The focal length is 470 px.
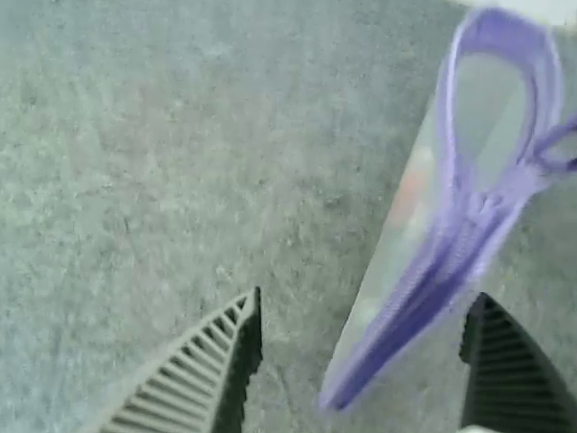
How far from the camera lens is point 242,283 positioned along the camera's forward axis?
0.33 m

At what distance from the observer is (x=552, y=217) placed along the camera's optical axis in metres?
0.40

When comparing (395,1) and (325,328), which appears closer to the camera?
(325,328)

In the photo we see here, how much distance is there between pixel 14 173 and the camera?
1.074 feet

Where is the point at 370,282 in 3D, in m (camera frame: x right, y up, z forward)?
(0.062, -0.050, 0.353)

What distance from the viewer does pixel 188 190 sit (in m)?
0.35

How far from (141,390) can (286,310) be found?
246 mm

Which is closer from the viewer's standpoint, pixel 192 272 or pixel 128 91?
pixel 192 272

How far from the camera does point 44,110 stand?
34.6 cm

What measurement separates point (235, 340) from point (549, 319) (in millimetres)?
348

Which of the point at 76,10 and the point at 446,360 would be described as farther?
the point at 76,10

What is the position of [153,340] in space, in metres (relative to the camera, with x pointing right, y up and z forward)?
(-0.089, -0.082, 0.311)

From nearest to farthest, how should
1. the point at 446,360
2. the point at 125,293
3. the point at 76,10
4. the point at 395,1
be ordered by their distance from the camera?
the point at 125,293, the point at 446,360, the point at 76,10, the point at 395,1

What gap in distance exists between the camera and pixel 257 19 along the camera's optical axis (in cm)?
40.5

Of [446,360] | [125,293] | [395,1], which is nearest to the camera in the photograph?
[125,293]

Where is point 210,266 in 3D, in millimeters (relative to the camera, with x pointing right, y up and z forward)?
(-55, -35, 333)

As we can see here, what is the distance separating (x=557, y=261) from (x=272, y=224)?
0.24 metres

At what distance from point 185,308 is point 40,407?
102 mm

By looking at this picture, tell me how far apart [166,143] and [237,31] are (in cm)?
11.8

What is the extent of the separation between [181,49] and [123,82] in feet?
0.18

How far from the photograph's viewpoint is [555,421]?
80mm

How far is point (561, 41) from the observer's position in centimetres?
46.6

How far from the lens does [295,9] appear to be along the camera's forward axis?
41.6cm
